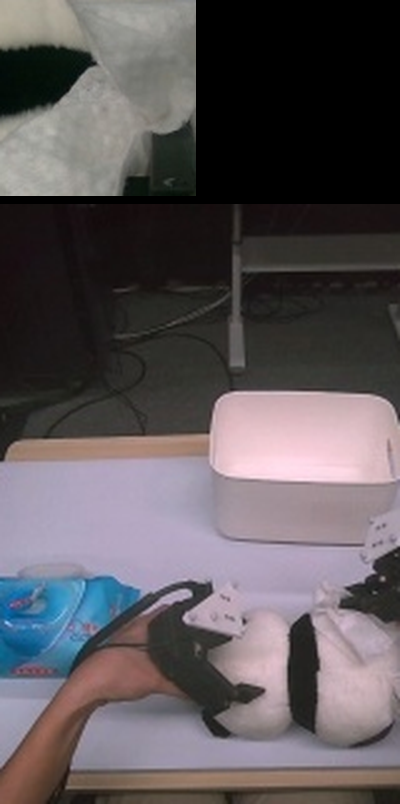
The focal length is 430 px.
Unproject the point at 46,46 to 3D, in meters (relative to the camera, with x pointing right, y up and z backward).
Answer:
(-0.017, 0.017, -0.152)

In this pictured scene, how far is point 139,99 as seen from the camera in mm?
126

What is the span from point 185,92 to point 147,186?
4.4cm

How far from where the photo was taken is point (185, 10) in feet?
0.401

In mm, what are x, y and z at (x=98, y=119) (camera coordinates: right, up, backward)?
(0, -7, -128)

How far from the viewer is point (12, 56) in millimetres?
151

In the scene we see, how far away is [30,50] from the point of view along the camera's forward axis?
151 mm

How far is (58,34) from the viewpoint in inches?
6.09

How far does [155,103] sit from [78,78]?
1.04 inches

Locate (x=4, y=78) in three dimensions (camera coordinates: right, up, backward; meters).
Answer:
(-0.030, 0.006, -0.147)

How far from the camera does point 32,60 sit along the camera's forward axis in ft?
0.489

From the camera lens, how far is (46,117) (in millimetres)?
125

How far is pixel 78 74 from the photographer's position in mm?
138

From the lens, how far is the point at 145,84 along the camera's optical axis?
0.413 ft
